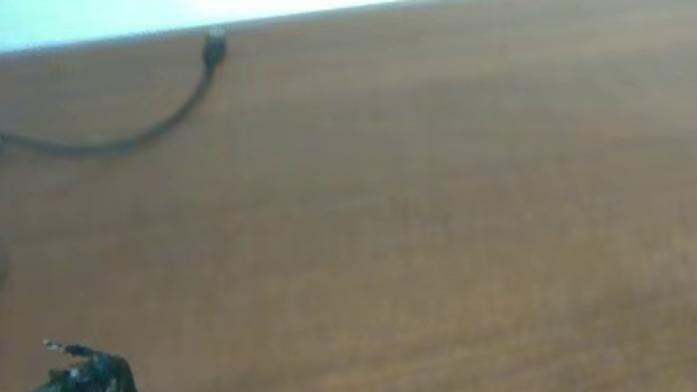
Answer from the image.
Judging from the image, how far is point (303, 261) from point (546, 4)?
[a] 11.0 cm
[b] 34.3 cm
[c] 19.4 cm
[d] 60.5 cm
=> [b]
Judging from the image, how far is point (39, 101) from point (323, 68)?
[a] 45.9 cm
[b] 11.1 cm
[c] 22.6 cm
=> [c]
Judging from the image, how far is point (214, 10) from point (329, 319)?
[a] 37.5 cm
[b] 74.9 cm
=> [a]
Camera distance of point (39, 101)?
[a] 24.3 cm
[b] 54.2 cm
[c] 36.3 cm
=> [b]
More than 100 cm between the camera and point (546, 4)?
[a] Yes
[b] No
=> [b]
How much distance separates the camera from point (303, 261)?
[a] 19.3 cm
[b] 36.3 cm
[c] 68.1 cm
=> [b]
